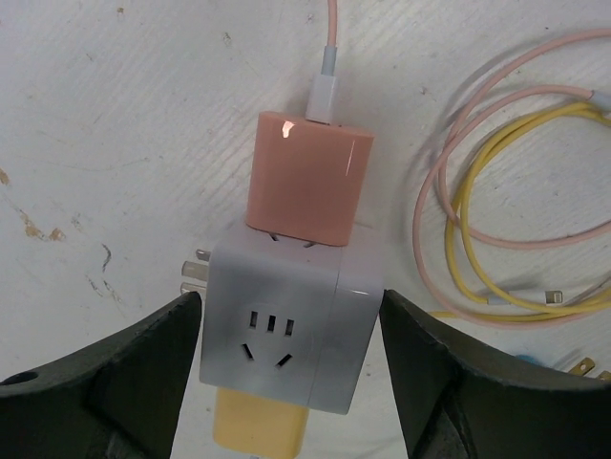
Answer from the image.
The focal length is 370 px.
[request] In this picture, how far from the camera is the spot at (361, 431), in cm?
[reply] Approximately 22 cm.
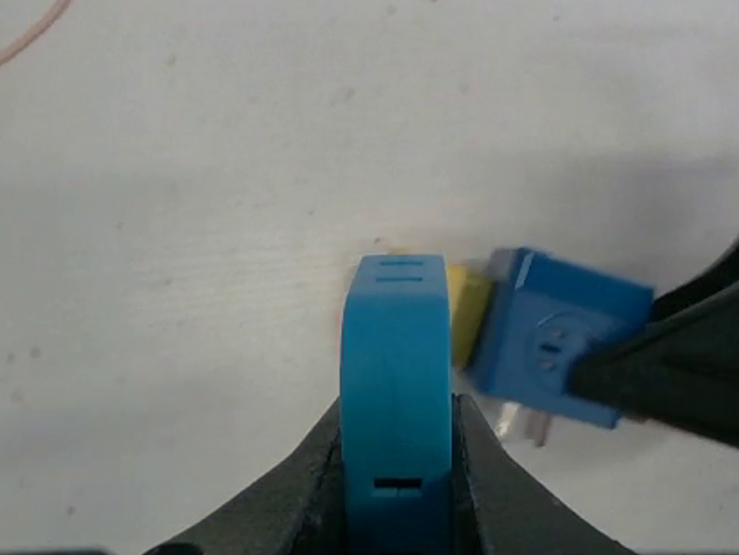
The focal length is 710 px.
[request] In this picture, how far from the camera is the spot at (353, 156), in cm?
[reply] Approximately 32 cm.
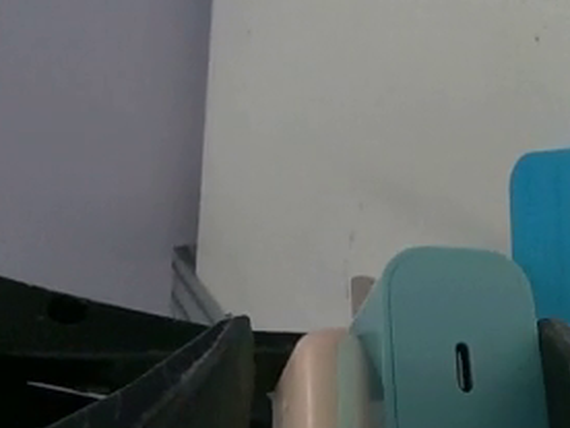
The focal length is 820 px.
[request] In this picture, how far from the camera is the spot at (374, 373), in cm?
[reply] Approximately 14 cm.
